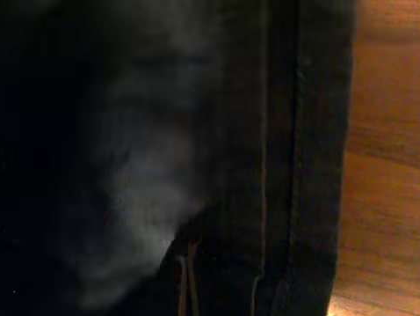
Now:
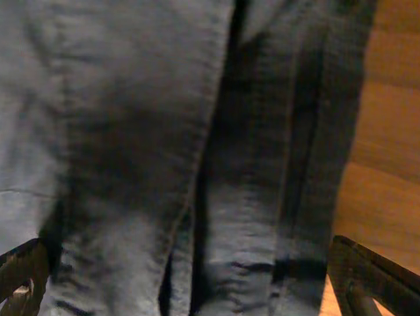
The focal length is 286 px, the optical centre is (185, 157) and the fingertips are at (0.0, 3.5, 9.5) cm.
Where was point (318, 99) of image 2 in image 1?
[297, 58]
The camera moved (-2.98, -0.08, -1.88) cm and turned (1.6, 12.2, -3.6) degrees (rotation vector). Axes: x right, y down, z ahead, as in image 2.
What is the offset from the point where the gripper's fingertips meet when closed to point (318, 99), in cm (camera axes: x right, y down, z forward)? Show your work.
Same point in image 1: (297, 58)
Lens distortion: small
Corrected for the turn = (297, 58) rotated by (-1.6, -12.2, 3.6) degrees = (236, 77)
Shift in x = 236 - 318 = -82 px
Pixels from centre = 236 - 185 = 51 px
Depth = (focal length × move right - pixels from centre × move ahead) / shift = (286 × (-2.98) - 51 × (-1.88)) / (-82) = (-852.28 - (-95.88)) / (-82) = -756.4 / (-82) = 9.2 cm
Right of the camera = (x - centre x) × depth / focal length = (318 - 185) × 9.2 / 286 = 4.3 cm
Down from the camera = (y - centre y) × depth / focal length = (99 - 157) × 9.2 / 286 = -1.9 cm
From the fingertips = (right, down, depth) - fingertips = (4.3, -1.9, 9.2) - (0.0, 3.5, 9.5) = (4.3, -5.4, -0.3) cm
Between the fingers? no
